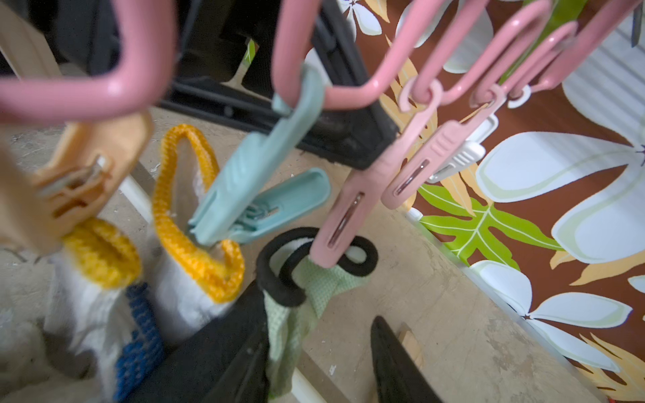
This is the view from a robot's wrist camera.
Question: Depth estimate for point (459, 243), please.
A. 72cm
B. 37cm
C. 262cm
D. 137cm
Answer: B. 37cm

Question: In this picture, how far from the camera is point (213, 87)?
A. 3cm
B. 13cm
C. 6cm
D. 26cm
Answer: C. 6cm

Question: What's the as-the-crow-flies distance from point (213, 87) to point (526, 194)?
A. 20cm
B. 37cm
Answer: B. 37cm

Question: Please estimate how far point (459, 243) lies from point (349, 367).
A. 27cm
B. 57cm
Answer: A. 27cm

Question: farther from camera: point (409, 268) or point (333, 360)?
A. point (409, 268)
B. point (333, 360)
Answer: A. point (409, 268)

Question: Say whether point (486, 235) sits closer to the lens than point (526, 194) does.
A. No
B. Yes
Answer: A. No

